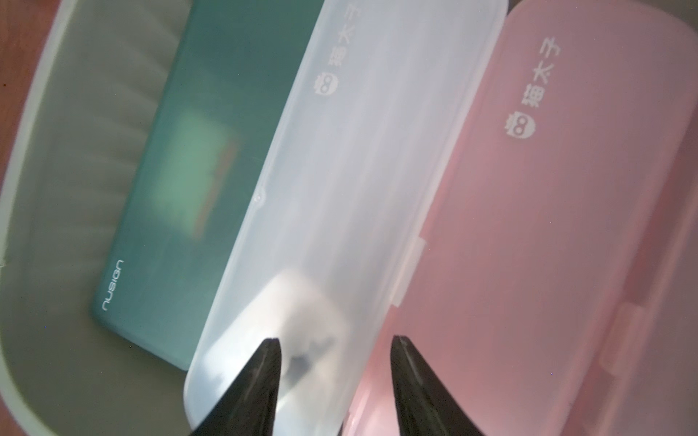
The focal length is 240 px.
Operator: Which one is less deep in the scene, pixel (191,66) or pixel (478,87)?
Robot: pixel (478,87)
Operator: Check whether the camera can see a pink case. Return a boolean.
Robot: true
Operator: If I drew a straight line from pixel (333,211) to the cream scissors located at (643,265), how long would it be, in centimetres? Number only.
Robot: not in the image
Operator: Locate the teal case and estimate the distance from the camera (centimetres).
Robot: (189,189), 13.0 cm
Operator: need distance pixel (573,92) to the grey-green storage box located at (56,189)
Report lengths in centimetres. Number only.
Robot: 24.1
